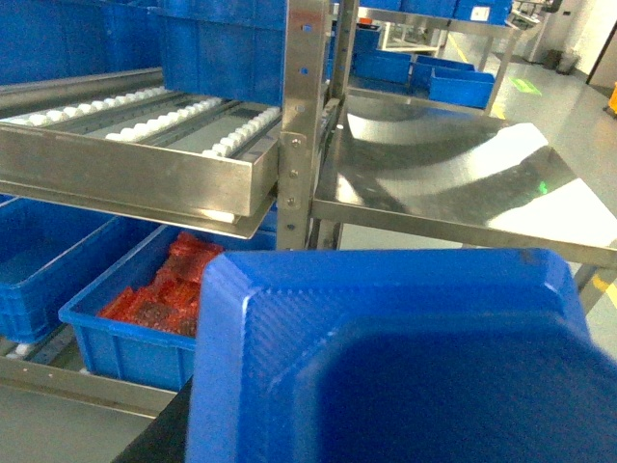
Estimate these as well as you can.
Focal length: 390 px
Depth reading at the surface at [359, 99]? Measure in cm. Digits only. 114.3
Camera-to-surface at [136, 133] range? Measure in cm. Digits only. 59.9
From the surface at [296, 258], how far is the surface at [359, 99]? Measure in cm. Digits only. 115.1
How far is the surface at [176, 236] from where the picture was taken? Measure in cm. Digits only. 114.3
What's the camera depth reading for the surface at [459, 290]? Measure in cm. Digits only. 6.7
